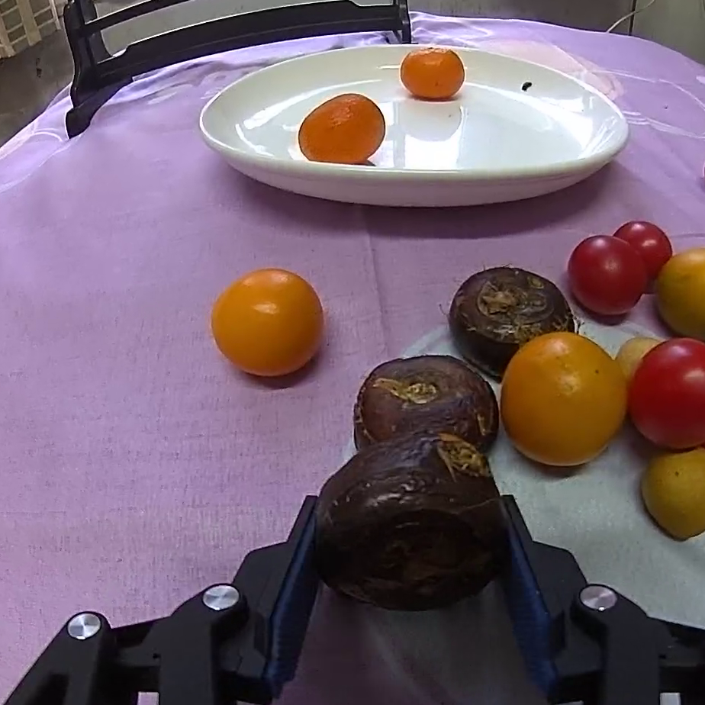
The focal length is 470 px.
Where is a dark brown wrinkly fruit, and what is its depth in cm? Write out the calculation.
Position in the image: (412, 533)
Edges: (316, 530), (503, 515)
Span in pixels = sqrt((503 - 316)^2 + (530 - 515)^2) = 188 px
Physical span: about 4.0 cm
Distance from the camera = focal length * physical span / span in pixels = 470 * 4.0 / 188 = 10.0 cm
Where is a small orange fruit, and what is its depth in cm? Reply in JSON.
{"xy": [344, 130], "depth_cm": 19.5}
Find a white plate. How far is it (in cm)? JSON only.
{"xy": [505, 141], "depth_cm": 24.8}
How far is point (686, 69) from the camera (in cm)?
40.4
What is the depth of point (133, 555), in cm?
11.6
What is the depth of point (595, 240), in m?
0.161
